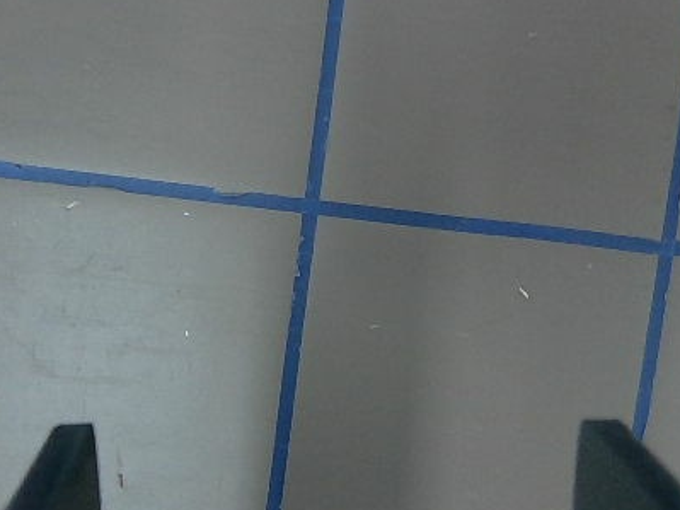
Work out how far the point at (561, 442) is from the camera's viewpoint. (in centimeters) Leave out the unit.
55.1

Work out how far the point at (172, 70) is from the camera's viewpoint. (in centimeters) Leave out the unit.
50.1

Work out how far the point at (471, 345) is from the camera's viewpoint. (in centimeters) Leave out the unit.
53.8

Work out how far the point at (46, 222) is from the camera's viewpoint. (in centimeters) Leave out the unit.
49.9

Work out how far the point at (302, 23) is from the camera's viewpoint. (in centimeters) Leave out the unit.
50.8

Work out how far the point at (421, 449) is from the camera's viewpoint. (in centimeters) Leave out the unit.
54.0

